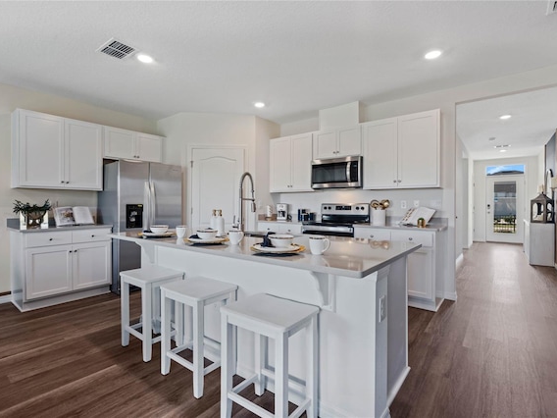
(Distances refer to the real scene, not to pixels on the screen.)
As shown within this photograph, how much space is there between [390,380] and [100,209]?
403 cm

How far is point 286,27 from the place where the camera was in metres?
2.34

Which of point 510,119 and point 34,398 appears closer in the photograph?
point 34,398

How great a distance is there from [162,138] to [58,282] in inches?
96.7

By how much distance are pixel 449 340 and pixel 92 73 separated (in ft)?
13.9

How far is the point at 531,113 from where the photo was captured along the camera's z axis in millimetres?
4622

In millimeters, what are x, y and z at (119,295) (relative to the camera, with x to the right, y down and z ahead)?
(-1995, 1085, 3739)

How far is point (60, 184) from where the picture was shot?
3.61 metres

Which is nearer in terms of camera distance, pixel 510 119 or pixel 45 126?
pixel 45 126

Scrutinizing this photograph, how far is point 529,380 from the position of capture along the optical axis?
2.03 m

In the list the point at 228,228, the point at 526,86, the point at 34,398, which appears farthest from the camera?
the point at 228,228

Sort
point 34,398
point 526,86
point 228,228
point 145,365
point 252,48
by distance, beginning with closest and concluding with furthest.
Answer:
point 34,398 < point 145,365 < point 252,48 < point 526,86 < point 228,228

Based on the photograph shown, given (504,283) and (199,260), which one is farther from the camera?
(504,283)

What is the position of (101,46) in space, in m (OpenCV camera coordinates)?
(-1.52, -1.40, 2.57)

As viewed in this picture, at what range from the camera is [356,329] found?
1525mm

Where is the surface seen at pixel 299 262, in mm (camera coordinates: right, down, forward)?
(92, 237, 1351)

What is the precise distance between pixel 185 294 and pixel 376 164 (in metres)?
2.99

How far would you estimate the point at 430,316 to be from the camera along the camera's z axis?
10.4 feet

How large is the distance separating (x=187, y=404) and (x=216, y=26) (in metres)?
2.58

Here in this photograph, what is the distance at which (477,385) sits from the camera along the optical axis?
1968 mm

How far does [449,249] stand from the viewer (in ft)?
12.0

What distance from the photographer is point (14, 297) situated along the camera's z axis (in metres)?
3.40

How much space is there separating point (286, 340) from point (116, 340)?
1.83 metres
